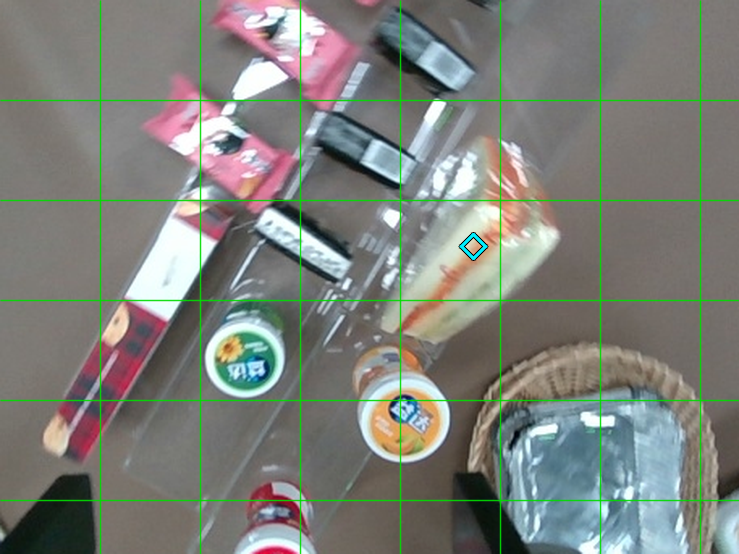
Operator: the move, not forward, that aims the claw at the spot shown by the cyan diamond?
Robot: 0.097 m to the right, 0.038 m up
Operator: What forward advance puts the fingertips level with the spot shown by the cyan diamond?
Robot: 0.209 m
